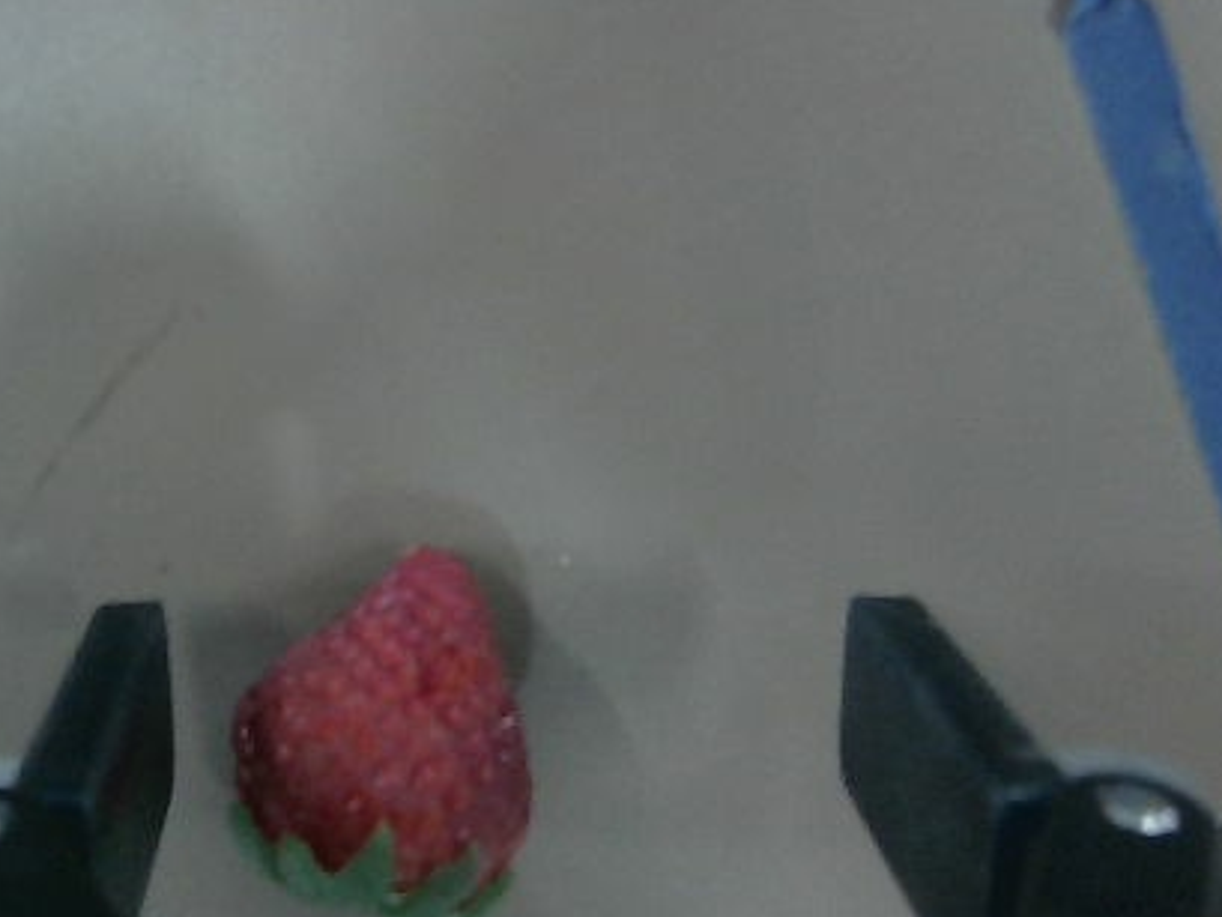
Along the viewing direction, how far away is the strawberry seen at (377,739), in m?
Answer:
In this image, the depth of the strawberry seen at (377,739) is roughly 0.138 m.
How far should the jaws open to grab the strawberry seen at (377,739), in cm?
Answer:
The real-world width of the strawberry seen at (377,739) is close to 3.0 cm.
